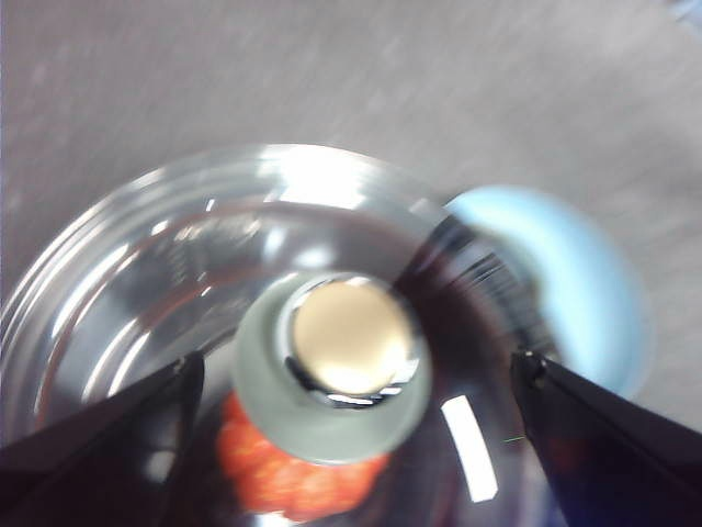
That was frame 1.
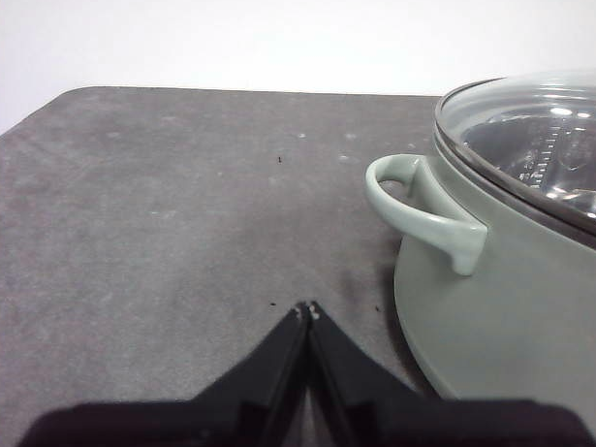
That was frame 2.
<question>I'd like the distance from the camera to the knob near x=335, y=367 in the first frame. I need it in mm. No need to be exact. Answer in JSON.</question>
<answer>{"value_mm": 152}</answer>
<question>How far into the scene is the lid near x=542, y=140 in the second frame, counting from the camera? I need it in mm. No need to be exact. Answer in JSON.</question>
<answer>{"value_mm": 301}</answer>
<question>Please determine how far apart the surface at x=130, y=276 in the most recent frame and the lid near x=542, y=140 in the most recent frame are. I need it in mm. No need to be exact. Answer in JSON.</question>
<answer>{"value_mm": 310}</answer>
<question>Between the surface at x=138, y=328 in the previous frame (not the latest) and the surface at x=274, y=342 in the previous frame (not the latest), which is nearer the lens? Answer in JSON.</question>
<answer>{"value": "surface at x=274, y=342 in the previous frame (not the latest)"}</answer>
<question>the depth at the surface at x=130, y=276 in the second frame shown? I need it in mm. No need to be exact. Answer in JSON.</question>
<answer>{"value_mm": 332}</answer>
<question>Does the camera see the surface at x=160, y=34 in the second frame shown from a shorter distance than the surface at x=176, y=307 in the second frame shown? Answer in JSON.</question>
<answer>{"value": false}</answer>
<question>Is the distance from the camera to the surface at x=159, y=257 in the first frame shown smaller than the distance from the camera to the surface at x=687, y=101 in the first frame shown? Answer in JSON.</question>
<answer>{"value": true}</answer>
